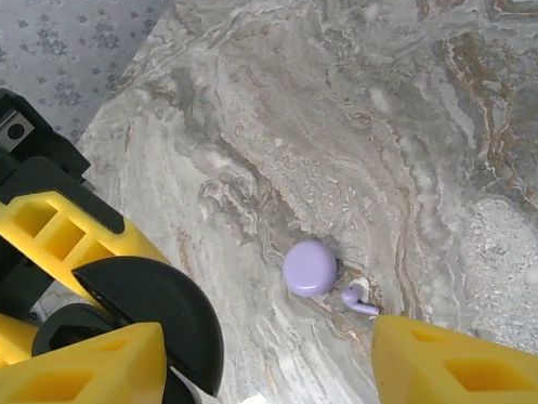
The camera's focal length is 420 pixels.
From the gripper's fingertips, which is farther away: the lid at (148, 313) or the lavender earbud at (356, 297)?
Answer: The lavender earbud
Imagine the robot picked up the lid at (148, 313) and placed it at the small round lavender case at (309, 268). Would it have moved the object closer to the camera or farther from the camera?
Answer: Farther
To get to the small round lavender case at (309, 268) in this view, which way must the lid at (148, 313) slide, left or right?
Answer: Right
